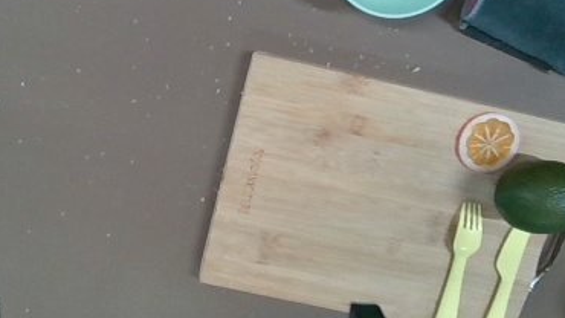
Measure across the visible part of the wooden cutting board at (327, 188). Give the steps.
Actual size: about 28.3 cm
Opposite edges: (226, 166), (508, 229)
Size in pixels = sqrt((508 - 226)^2 + (229 - 166)^2) = 289 px
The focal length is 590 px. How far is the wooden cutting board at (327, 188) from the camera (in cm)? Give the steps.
Distance from the camera = focal length * actual size / size in pixels = 590 * 28.3 / 289 = 57.8 cm
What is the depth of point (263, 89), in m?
0.54
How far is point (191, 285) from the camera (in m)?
0.61
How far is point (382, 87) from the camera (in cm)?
53.9
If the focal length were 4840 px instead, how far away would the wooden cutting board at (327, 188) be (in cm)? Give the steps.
Distance from the camera = focal length * actual size / size in pixels = 4840 * 28.3 / 289 = 474.0 cm
